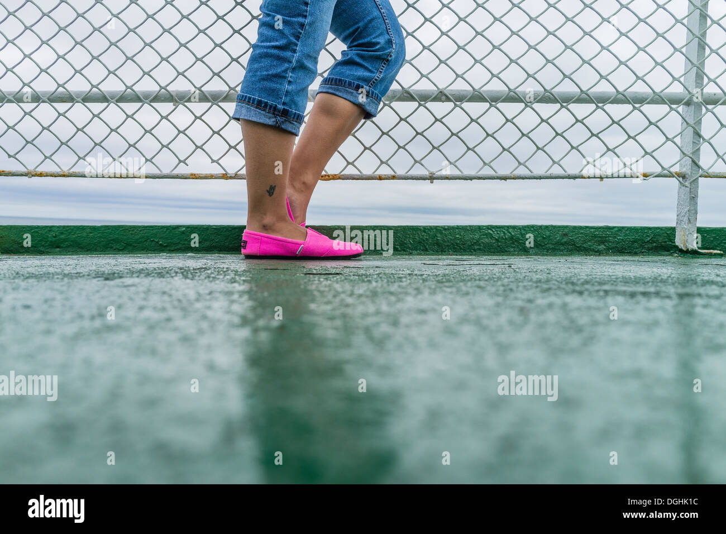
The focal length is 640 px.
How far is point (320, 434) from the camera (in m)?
0.509
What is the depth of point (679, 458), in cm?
49.9
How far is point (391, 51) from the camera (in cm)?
145.6
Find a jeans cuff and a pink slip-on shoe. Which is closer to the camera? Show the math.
Jeans cuff: at (267, 113), depth ≈ 125.8 cm
Pink slip-on shoe: at (297, 247), depth ≈ 138.5 cm
Compare the depths: 125.8 < 138.5
Closer to the camera: jeans cuff
